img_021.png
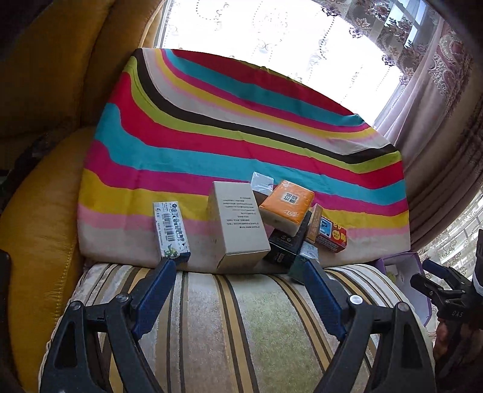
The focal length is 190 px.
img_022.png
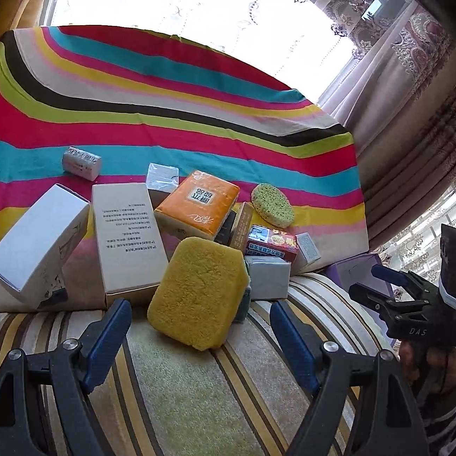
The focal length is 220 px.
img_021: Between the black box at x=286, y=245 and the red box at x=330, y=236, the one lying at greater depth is the red box.
